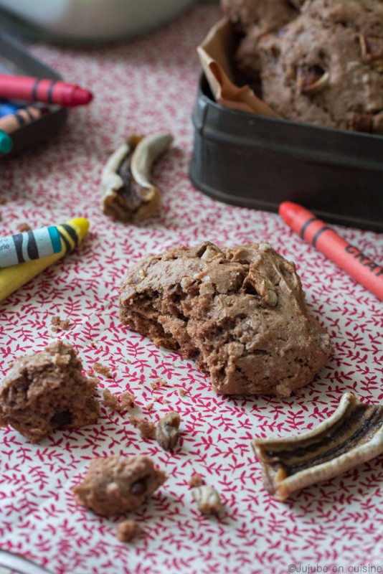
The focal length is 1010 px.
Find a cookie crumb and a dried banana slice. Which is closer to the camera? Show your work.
Cookie crumb: pixel (168, 430), depth ≈ 25.0 cm
Dried banana slice: pixel (133, 178), depth ≈ 33.0 cm
Compare the depths: 25.0 < 33.0
Closer to the camera: cookie crumb
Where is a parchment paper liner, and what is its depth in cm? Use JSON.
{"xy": [224, 73], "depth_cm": 31.1}
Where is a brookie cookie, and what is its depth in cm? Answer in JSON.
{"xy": [229, 315], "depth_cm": 26.0}
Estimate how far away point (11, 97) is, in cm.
34.9
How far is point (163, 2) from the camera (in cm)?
42.0
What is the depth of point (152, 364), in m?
0.270
